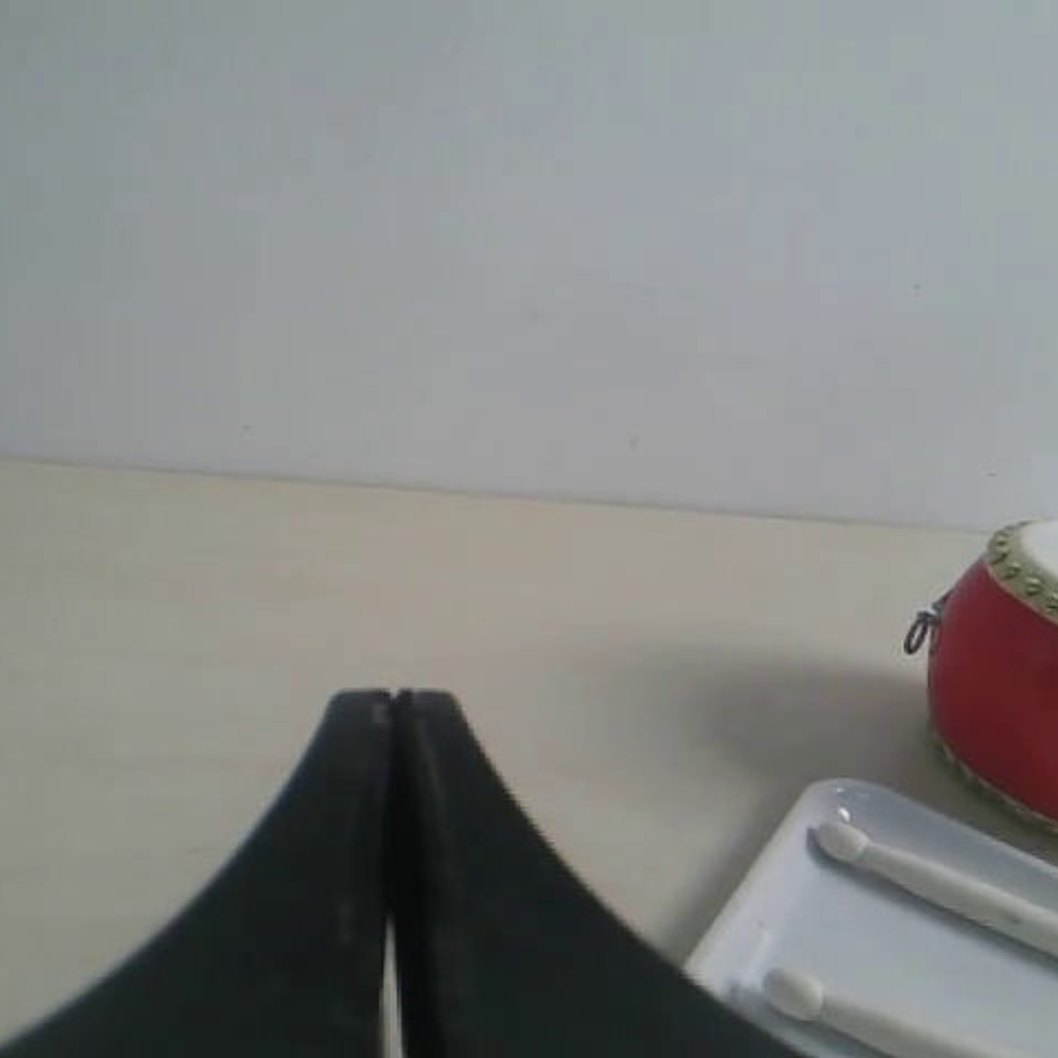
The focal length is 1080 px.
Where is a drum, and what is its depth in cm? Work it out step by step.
Pixel: (1026, 706)
Opposite edges: (1003, 530), (1003, 803)
Size in the image = 803 - 530 = 273 px
Real size ≈ 11.7 cm
Distance from the camera = focal length * real size / size in the image = 1080 * 11.7 / 273 = 46.3 cm
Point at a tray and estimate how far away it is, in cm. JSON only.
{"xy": [959, 970], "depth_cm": 38.3}
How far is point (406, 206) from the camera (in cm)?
61.1
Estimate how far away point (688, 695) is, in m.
0.523
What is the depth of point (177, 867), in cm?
38.3
